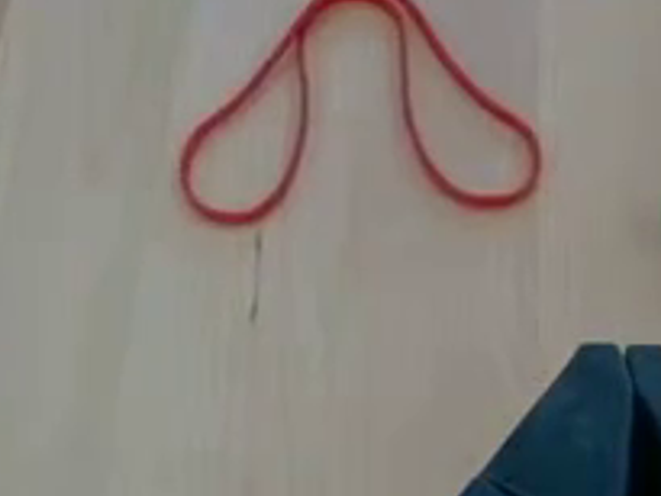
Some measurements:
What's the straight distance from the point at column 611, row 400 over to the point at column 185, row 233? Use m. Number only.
0.179
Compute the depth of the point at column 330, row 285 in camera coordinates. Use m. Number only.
0.248
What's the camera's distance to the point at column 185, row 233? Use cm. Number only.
25.6
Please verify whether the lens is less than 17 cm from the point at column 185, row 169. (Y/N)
N
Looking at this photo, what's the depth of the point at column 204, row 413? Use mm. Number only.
237
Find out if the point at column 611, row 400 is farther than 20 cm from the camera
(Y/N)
N
